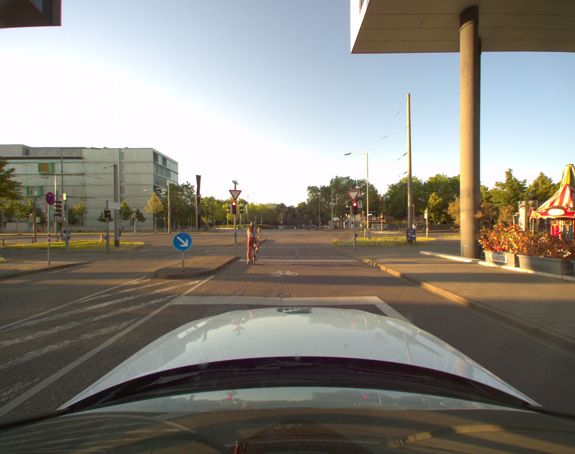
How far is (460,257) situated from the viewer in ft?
29.0

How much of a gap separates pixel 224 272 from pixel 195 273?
972 mm

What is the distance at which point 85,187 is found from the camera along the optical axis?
68.7 metres

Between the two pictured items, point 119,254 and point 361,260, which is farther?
point 119,254

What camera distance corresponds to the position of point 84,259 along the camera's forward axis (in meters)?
12.0

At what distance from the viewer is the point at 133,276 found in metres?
7.12

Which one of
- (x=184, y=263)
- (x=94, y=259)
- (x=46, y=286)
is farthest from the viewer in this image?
(x=94, y=259)

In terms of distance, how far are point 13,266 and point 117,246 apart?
7793 mm

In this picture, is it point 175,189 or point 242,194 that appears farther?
point 175,189

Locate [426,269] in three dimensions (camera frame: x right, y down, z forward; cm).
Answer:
(444, 141, 706)

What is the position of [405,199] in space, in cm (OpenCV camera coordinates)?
(3131, -708, 5899)

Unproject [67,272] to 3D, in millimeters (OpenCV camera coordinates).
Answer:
(-8708, 1782, 8345)

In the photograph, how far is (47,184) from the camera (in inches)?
2691

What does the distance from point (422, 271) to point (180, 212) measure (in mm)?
65345

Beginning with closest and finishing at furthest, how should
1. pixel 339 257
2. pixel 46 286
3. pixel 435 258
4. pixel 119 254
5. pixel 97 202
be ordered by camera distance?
1. pixel 46 286
2. pixel 435 258
3. pixel 339 257
4. pixel 119 254
5. pixel 97 202

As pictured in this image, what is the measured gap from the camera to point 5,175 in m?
23.4

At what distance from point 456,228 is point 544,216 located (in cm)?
316

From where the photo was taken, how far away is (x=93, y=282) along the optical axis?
650 cm

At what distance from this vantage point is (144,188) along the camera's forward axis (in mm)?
68716

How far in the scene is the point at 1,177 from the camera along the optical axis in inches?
907

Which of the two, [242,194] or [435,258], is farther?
[242,194]

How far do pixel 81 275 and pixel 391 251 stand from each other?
14.2 meters

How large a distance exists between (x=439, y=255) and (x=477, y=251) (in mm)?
1364
